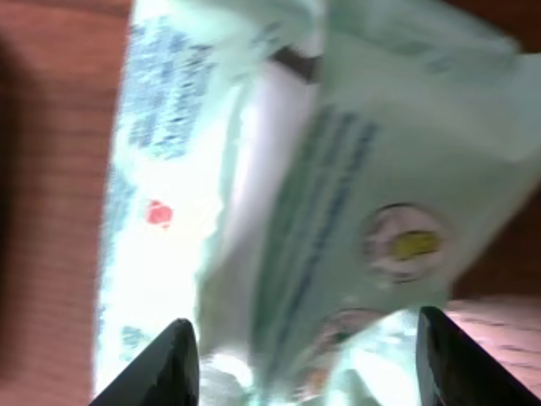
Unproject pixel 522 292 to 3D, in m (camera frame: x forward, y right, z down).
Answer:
(0.097, 0.048, 0.017)

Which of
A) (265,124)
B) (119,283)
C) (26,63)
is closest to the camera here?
(265,124)

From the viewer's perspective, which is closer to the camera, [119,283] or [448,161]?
[448,161]

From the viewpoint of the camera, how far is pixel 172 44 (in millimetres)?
90

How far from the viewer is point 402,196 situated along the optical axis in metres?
0.080

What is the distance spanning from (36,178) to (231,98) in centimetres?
7.8

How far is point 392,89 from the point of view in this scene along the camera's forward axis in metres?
0.075

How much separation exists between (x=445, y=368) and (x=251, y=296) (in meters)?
0.032

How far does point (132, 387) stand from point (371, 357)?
0.141 feet

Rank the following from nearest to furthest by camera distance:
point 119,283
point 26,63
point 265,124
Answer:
point 265,124 → point 119,283 → point 26,63

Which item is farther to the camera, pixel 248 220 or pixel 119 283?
pixel 119 283

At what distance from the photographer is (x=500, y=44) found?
83mm

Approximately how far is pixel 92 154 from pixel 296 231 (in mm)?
67

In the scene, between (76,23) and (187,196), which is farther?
(76,23)

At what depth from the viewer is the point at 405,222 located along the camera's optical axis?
0.267 ft

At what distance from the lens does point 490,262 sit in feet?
0.321

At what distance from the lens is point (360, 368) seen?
3.77 inches

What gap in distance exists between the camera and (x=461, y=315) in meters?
0.103

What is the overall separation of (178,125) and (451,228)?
48 millimetres

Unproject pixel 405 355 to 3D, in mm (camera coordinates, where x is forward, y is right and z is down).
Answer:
(96, 25, 28)

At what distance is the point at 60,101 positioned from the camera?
0.412ft

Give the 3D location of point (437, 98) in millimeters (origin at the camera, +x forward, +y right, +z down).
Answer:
(76, 25, -16)

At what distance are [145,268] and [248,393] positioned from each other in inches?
1.14
